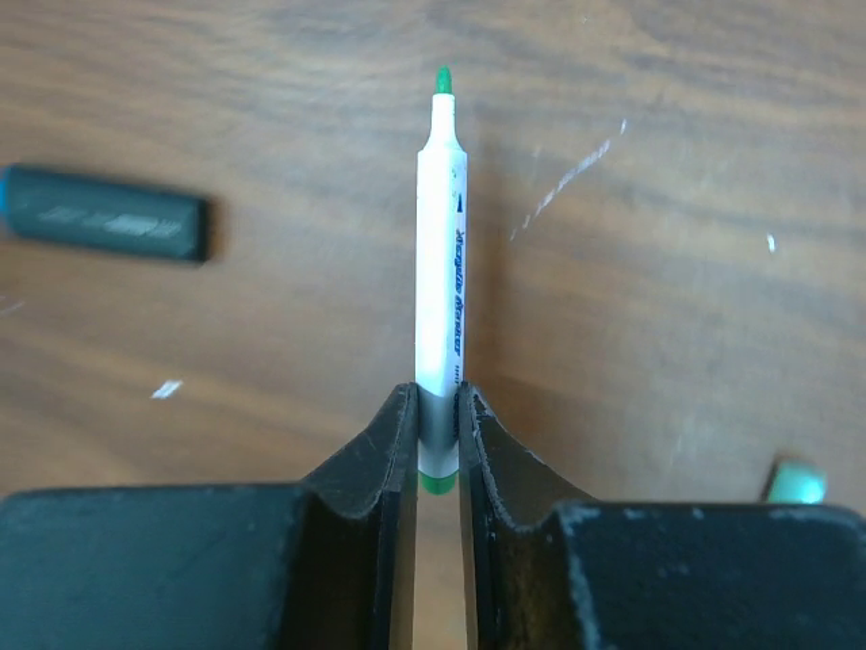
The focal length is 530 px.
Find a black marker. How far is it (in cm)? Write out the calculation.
Location: (49, 206)
Opposite edges: (98, 248), (109, 181)
Size in the image = √((109 - 98)² + (248 - 181)²) = 68 px
True size ≈ 2.3 cm
Depth = focal length × true size / size in the image = 530 × 2.3 / 68 = 17.9 cm
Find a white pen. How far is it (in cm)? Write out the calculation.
Location: (440, 244)
Opposite edges: (437, 493), (443, 68)
Size in the image = √((443 - 437)² + (493 - 68)²) = 425 px
True size ≈ 10.9 cm
Depth = focal length × true size / size in the image = 530 × 10.9 / 425 = 13.6 cm
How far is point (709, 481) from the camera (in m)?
0.164
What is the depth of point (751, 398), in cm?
15.7
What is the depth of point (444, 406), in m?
0.138
